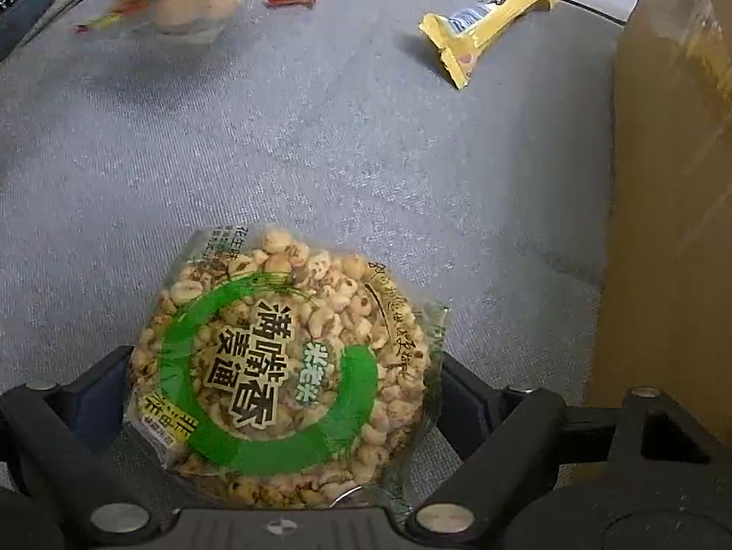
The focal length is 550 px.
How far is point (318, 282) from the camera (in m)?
0.117
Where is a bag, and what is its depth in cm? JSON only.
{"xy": [287, 368], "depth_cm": 10.8}
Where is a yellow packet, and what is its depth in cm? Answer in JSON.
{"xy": [463, 38], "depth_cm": 24.9}
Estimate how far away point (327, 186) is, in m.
0.221
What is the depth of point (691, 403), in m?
0.097
